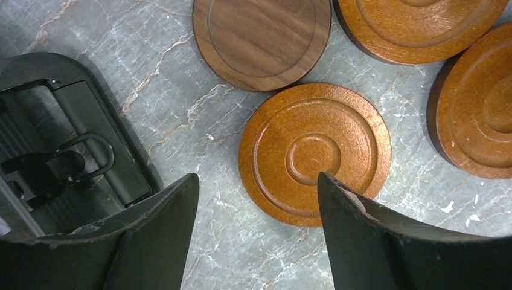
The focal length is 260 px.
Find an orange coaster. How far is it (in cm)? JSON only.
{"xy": [315, 132], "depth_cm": 18.4}
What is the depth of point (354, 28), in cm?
16.4
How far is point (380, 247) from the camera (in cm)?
7.2
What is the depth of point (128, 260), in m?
0.07
